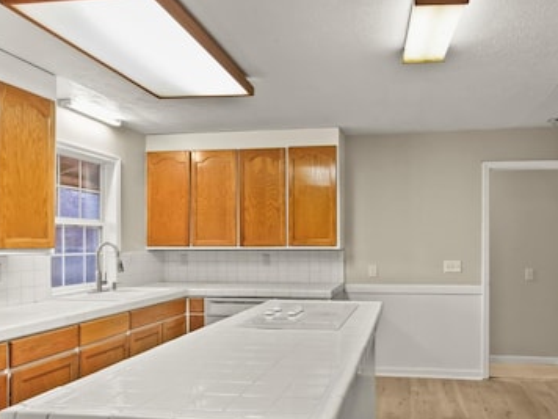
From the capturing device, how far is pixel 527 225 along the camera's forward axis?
4994 millimetres

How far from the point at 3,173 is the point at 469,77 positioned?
2829 millimetres

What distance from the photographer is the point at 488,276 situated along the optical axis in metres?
4.42

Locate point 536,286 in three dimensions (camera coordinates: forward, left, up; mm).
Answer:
(4915, -2773, -821)

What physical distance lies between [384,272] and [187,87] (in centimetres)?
258

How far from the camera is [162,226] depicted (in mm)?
4886

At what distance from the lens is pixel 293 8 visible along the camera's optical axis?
7.66ft

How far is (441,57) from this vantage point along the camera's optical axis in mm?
2614

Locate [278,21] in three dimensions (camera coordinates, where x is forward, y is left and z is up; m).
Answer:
(2.47, -0.01, 0.90)

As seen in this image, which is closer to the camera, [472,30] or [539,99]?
[472,30]

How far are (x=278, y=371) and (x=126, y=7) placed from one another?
5.44ft

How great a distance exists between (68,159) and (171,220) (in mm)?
1050

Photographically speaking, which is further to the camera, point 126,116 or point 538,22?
point 126,116

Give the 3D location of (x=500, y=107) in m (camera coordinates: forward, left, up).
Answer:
(3.81, -1.77, 0.81)

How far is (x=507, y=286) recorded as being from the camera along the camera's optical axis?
197 inches

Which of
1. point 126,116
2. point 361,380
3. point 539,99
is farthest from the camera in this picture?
point 126,116

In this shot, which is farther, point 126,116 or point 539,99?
point 126,116

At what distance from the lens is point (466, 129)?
4584 millimetres

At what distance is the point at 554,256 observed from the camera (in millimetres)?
4893

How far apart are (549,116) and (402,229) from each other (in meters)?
1.63

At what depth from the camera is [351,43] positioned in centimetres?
266

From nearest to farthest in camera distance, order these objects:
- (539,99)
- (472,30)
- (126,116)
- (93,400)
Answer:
(93,400), (472,30), (539,99), (126,116)

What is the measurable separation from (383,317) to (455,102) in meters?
2.16
